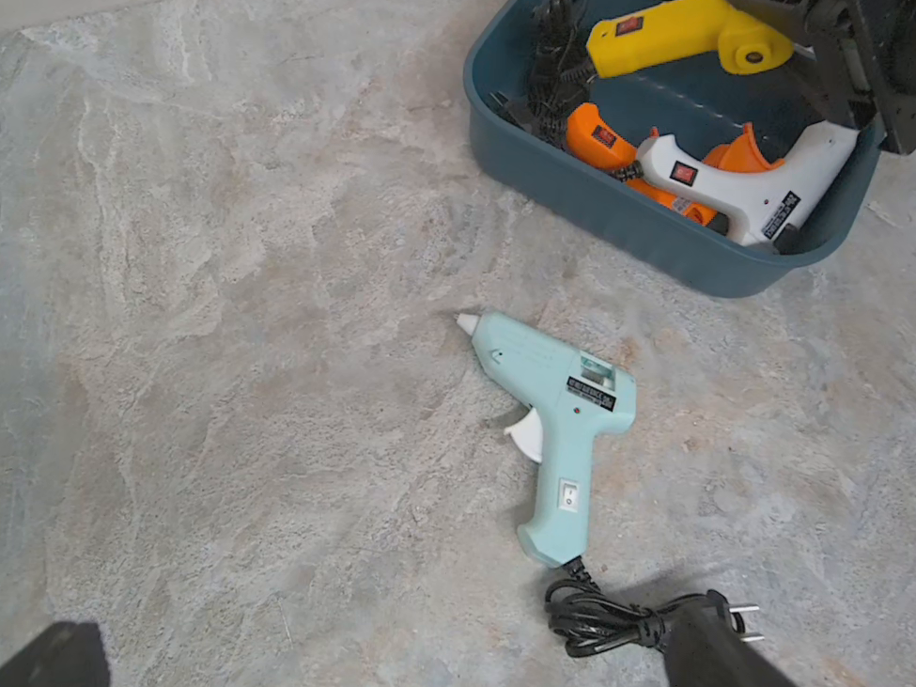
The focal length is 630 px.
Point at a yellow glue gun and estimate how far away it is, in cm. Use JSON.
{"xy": [694, 23], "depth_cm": 36.1}
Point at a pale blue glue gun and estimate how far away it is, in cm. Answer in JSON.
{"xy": [576, 391], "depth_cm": 35.0}
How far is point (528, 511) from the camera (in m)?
0.346
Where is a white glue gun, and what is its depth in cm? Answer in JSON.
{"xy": [769, 199], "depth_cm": 38.0}
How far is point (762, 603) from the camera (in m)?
0.325
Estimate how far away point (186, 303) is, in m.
0.402
